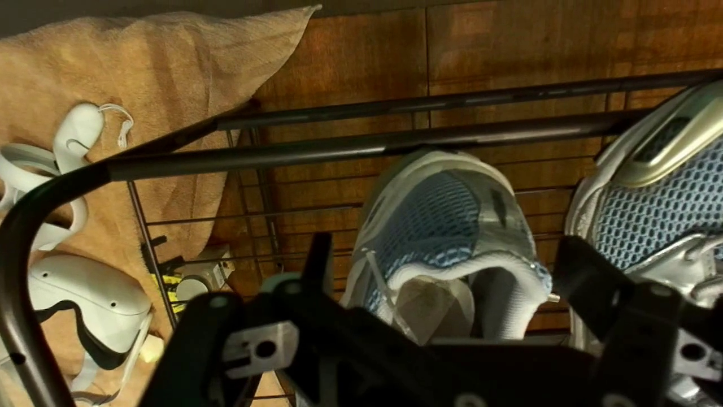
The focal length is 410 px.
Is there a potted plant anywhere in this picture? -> No, there isn't one.
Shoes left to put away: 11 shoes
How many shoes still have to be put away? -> 11 shoes
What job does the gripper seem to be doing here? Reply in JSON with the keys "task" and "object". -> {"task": "handling shoes at a wire rack", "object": "sneaker"}
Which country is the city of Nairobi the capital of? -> Kenya
So which is further, the surface at 367,315 or the surface at 401,17? -> the surface at 401,17
Give the depth of the grey sneaker at pixel 435,220 relative to the camera. Give it in centimeters. -> around 17.8 centimeters
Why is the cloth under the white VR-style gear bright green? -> It isn't green; it's tan or orange-brown.
